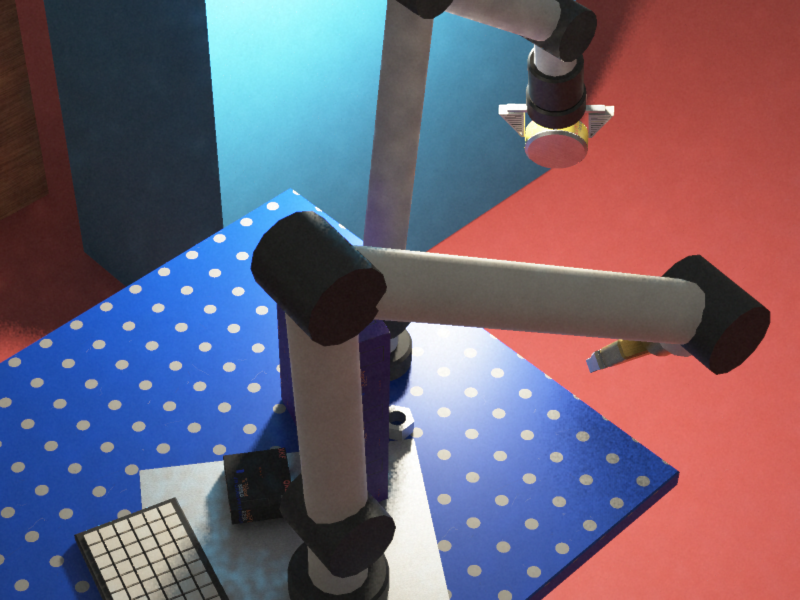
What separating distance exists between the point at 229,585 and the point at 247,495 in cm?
11.7

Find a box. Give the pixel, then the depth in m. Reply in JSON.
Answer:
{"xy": [256, 484], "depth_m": 2.065}

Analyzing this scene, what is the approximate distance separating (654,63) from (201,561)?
2153mm

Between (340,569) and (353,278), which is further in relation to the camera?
(340,569)

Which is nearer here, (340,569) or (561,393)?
(340,569)

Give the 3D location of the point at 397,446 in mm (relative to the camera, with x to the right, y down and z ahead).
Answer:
(-3, 186, 2146)

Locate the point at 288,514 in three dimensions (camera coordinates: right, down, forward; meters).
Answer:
(-0.125, 0.240, 1.893)

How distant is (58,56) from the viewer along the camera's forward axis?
2.986m

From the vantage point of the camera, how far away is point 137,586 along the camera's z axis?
6.459ft

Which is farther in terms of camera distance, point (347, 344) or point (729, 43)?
point (729, 43)

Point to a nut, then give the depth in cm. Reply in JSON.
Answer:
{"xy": [403, 418], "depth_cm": 216.8}

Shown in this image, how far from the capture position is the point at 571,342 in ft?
10.475

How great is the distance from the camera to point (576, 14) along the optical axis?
2.041m

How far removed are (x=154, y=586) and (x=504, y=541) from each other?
16.57 inches

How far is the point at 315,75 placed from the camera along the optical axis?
280.4cm

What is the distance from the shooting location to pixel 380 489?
2066mm

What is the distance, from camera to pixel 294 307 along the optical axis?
158.0cm

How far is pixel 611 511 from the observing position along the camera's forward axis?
2.079 meters

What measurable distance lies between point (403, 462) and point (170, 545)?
0.313 meters
